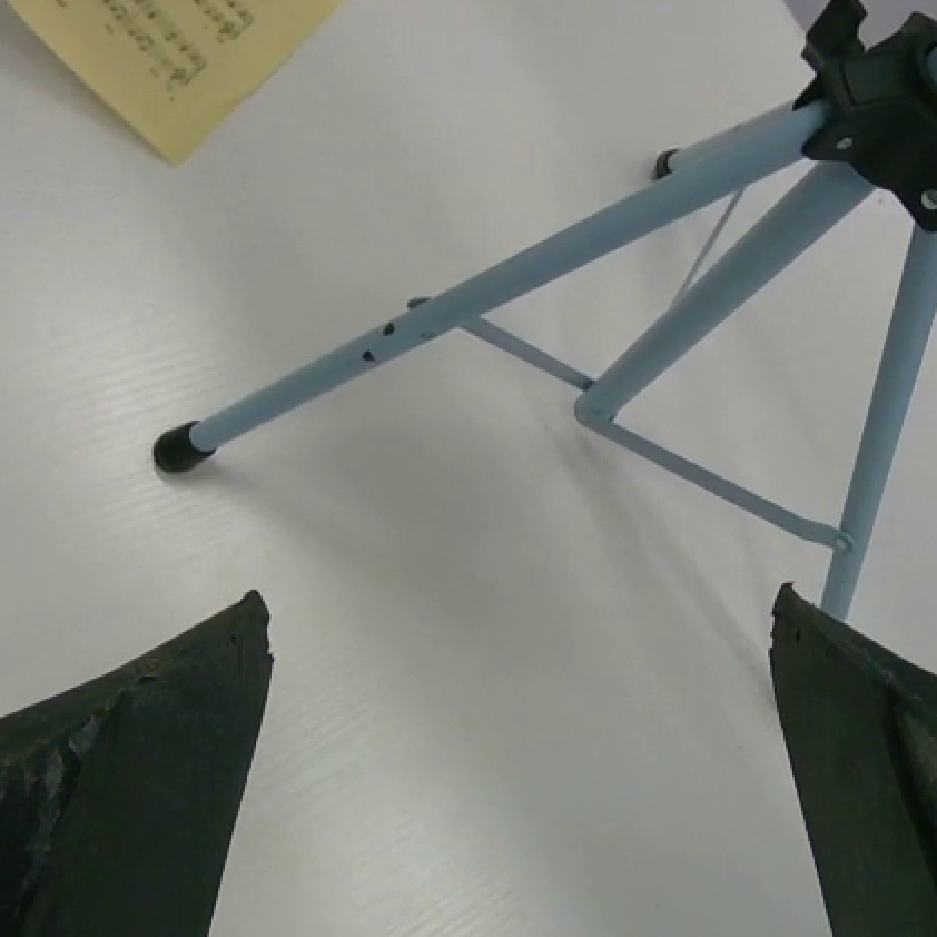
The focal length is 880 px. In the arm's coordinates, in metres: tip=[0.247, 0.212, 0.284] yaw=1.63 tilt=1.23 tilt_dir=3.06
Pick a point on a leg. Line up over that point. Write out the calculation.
Leg: pixel (766, 148)
Where the gripper would land: (312, 733)
Offset right in the picture ≈ 0.076 m
Offset up in the picture ≈ 0.137 m
Picture right, in the arm's axes = (cos(yaw), sin(yaw)) = (cos(1.63), sin(1.63)) = (-0.059, 0.998)
Picture up, in the arm's axes = (-sin(yaw), cos(yaw)) = (-0.998, -0.059)
Move = offset right * picture right + offset up * picture up = 0.076 * (-0.059, 0.998) + 0.137 * (-0.998, -0.059) = (-0.141, 0.068) m
Target = tip + move = (0.247, 0.212) + (-0.141, 0.068) = (0.106, 0.280) m
Distance to move = sqrt((-0.141)^2 + 0.068^2) = 0.157 m
Lined up already (within 0.02 m)? 0.157 >= 0.02, so no
